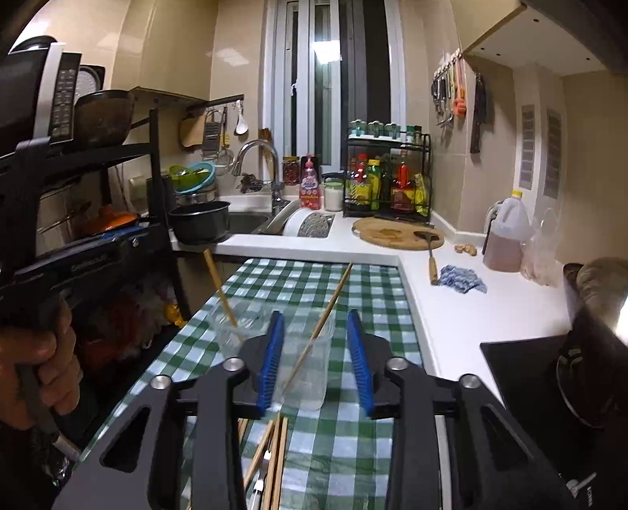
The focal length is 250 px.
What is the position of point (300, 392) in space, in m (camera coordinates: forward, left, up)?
(0.299, 0.019, -0.187)

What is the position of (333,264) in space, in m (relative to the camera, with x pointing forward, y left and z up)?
(0.761, -0.061, -0.028)

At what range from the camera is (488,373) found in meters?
0.277

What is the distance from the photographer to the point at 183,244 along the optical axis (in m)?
0.813

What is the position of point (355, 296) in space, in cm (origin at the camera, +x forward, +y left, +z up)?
(59.7, -10.1, -10.2)

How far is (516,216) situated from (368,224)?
56.2 cm

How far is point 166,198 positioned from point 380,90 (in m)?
1.181

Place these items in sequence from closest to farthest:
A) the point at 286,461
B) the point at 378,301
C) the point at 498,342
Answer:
the point at 286,461, the point at 498,342, the point at 378,301

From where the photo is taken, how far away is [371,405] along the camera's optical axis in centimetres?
6.4

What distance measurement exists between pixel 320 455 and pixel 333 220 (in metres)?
0.925

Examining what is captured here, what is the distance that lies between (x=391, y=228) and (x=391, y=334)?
0.506 meters

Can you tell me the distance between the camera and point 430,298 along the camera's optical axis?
48.4 cm

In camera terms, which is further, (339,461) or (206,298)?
(206,298)

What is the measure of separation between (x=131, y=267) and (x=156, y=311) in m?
0.280

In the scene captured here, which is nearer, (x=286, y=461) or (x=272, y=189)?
(x=286, y=461)

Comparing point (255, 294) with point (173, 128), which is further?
point (173, 128)

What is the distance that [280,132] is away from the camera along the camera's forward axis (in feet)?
4.232

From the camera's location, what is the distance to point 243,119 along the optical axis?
3.784ft

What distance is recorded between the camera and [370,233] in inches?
32.79

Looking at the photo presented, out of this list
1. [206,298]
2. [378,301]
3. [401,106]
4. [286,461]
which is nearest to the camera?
[286,461]

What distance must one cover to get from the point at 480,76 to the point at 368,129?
22.48 inches

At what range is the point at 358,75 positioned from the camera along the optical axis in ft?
3.467

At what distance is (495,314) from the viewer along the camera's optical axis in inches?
16.11
